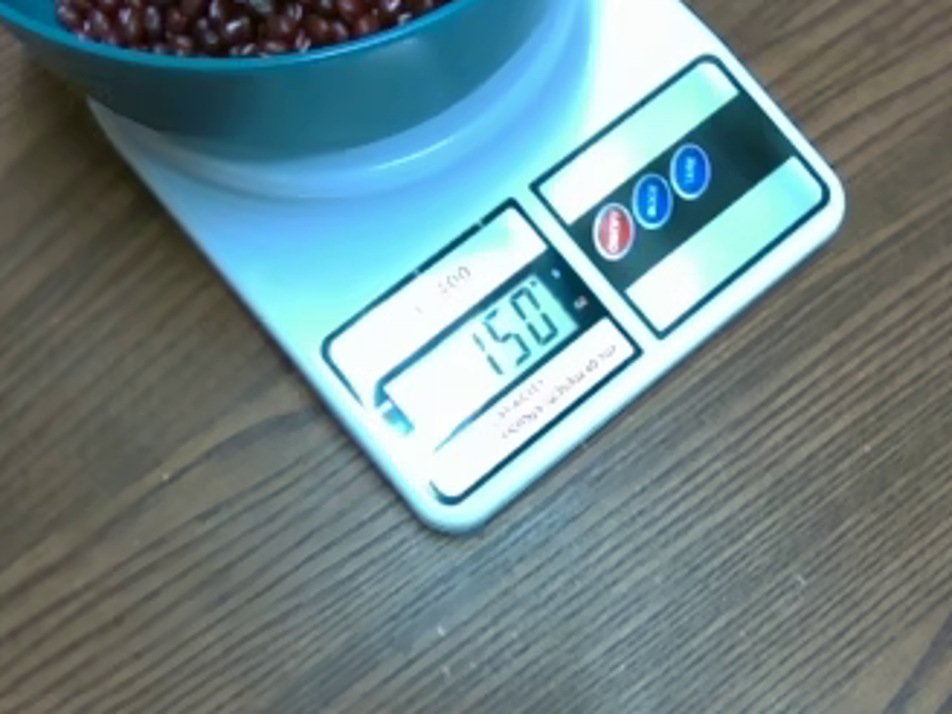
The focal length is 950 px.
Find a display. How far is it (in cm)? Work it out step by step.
Pixel: (520, 326)
Edge pixels: (397, 423), (559, 296)
Size in pixels = √((559 − 397)² + (423 − 296)²) = 206 px
Actual size ≈ 5.6 cm
Distance from the camera = focal length × actual size / size in pixels = 950 × 5.6 / 206 = 25.8 cm
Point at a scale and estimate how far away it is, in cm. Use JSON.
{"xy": [489, 268], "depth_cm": 25.4}
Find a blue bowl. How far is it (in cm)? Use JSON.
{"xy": [332, 97], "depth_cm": 19.2}
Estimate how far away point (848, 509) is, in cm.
26.0
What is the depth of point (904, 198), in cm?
28.2
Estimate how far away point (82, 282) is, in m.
0.27
